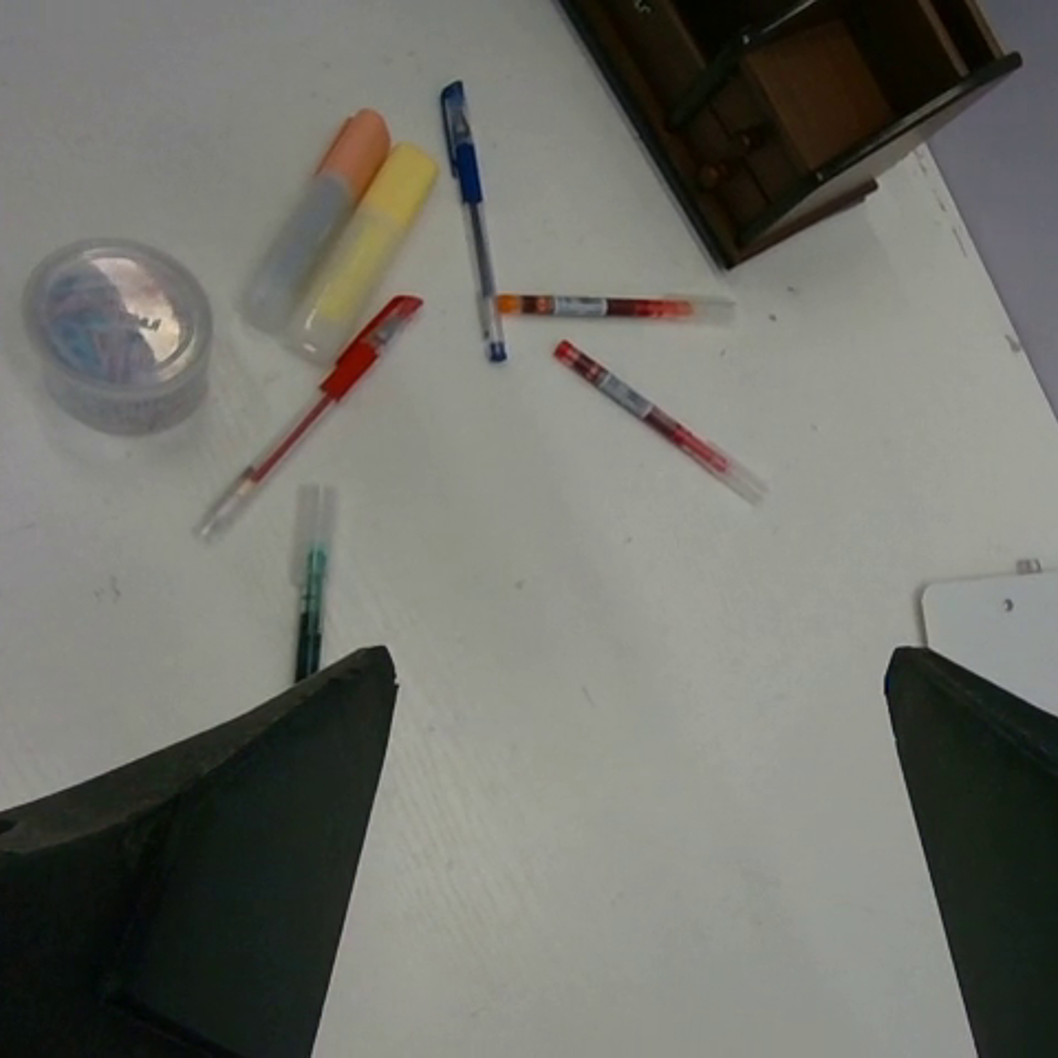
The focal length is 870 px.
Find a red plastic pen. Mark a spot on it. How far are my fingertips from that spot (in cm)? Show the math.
Where the fingertips would meet: pixel (638, 672), depth ≈ 14.9 cm
Red plastic pen: pixel (358, 358), depth ≈ 39.2 cm
Ahead = object depth - fingertip depth = 39.2 - 14.9 = 24.3 cm
Right of the fingertips ≈ -13.0 cm
Down from the fingertips ≈ -10.4 cm
Total distance = √(ahead² + right² + down²) = √(24.3² + (-13.0)² + (-10.4)²) = 29.5 cm
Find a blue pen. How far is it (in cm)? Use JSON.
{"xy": [455, 104], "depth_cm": 43.9}
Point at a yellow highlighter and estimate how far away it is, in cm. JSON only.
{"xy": [378, 230], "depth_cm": 39.9}
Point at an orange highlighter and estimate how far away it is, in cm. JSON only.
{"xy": [358, 153], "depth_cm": 39.8}
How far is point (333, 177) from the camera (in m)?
0.391
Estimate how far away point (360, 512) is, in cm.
38.7
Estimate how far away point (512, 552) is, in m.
0.417
